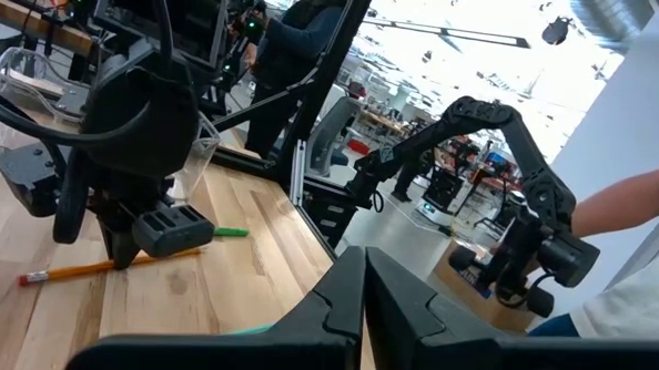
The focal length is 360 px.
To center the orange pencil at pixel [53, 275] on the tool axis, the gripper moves 0.256 metres left and 0.110 metres down.
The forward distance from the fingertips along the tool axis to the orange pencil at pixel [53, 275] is 0.171 metres.
